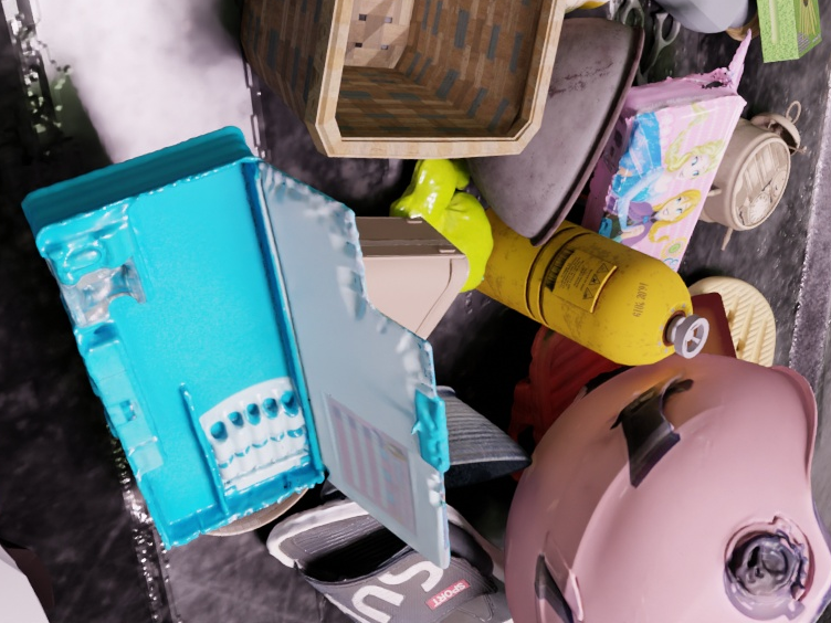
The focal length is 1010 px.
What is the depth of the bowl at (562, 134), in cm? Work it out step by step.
Edge pixels: (637, 26), (501, 220)
Real span ≈ 14.2 cm
Span in the image = √((637 − 501)² + (220 − 26)²) = 237 px
Distance from the camera = focal length × real span / span in the image = 1010 × 14.2 / 237 = 60.5 cm
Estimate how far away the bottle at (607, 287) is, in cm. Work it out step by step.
Edge pixels: (491, 249), (706, 341)
Real span ≈ 15.0 cm
Span in the image = √((706 − 491)² + (341 − 249)²) = 234 px
Distance from the camera = focal length × real span / span in the image = 1010 × 15.0 / 234 = 64.7 cm
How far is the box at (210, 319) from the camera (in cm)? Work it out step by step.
Edge pixels: (237, 129), (402, 540)
Real span ≈ 20.3 cm
Span in the image = √((402 − 237)² + (540 − 129)²) = 443 px
Distance from the camera = focal length × real span / span in the image = 1010 × 20.3 / 443 = 46.3 cm
